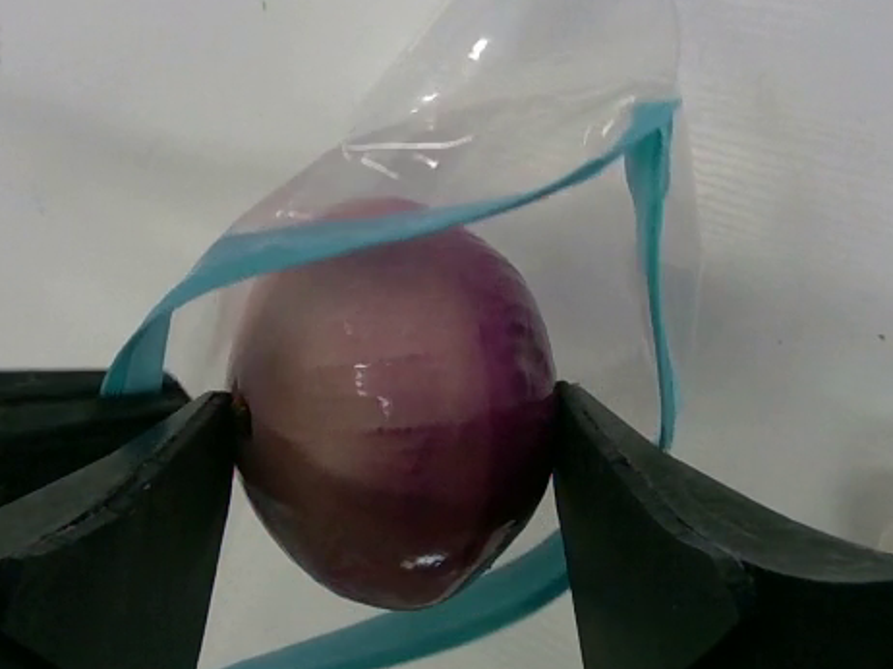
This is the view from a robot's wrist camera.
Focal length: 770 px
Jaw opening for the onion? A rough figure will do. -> Approx. 0.06 meters
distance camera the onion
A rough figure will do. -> Approx. 0.12 meters
